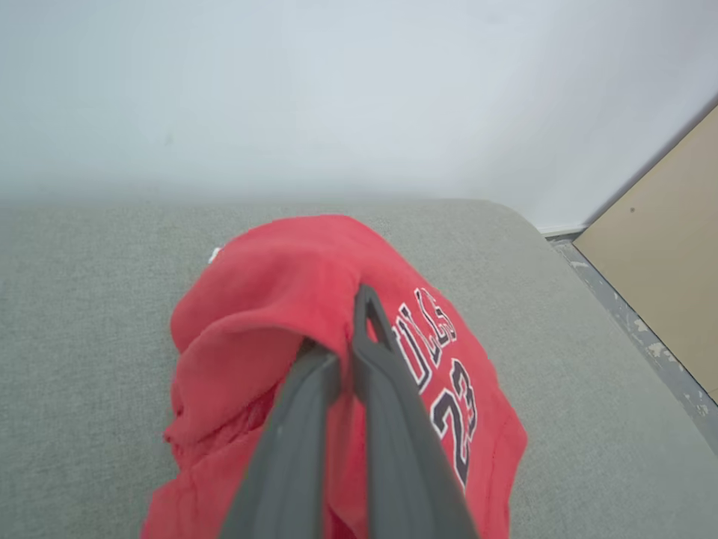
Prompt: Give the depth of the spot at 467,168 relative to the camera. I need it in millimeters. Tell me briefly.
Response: Its depth is about 723 mm.

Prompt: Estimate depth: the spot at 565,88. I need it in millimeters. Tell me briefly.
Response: The spot at 565,88 sits about 673 mm away.

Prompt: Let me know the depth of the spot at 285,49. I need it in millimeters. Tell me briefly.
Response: It's roughly 396 mm from the lens.

